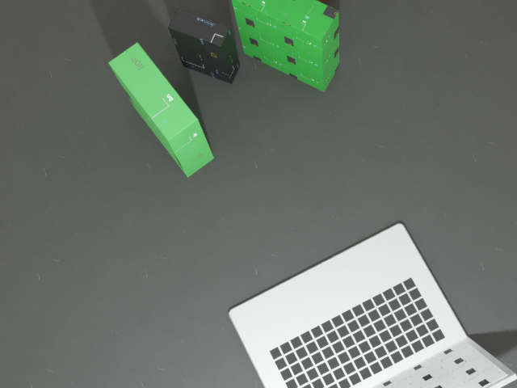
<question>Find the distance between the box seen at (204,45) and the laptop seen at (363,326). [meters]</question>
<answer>About 0.53 metres.</answer>
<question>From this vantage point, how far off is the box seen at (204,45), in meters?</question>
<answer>About 1.55 metres.</answer>
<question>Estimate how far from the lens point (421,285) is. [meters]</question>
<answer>About 1.53 metres.</answer>
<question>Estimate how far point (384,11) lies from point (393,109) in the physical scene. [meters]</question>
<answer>About 0.19 metres.</answer>
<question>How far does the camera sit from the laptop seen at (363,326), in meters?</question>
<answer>About 1.52 metres.</answer>
